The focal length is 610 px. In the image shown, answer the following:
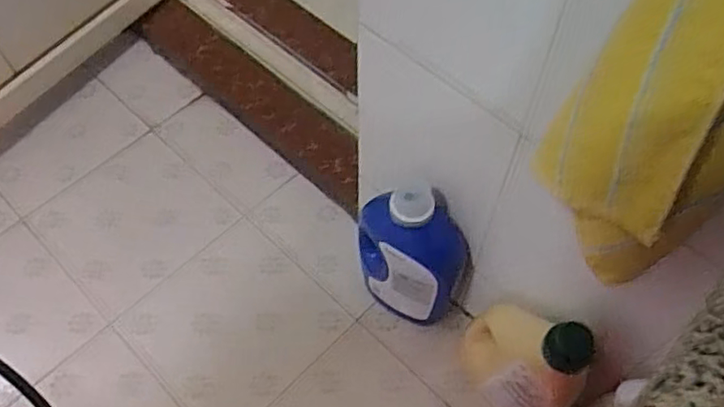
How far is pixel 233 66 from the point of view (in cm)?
131.4

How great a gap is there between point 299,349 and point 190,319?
0.20 m

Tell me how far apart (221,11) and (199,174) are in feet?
1.32

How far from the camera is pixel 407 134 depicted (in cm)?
97.0

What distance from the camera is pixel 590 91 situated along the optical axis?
1.540 ft

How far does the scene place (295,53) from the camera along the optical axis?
1.30m

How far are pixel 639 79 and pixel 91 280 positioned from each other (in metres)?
1.00

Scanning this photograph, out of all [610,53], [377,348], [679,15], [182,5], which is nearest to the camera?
[679,15]

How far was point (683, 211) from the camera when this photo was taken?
49.5 cm

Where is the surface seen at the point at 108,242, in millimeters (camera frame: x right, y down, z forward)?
(-476, 74, 1148)

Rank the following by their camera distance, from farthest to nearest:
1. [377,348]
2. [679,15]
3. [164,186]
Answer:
1. [164,186]
2. [377,348]
3. [679,15]

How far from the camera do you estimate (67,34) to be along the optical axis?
1.26 m

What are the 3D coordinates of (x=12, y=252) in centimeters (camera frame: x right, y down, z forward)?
(-65.7, 9.2, 115.0)

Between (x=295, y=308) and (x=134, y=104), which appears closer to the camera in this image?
(x=295, y=308)

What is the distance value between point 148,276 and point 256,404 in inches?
12.34

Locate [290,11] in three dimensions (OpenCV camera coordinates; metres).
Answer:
(-0.160, -0.434, 1.381)

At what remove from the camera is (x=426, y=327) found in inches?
40.85

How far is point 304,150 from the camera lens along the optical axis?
4.000 feet

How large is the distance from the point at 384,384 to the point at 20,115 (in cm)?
90.9

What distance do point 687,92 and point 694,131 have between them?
0.105 ft

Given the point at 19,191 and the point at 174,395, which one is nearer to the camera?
the point at 174,395

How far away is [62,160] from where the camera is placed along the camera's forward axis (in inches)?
50.11

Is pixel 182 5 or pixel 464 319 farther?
pixel 182 5
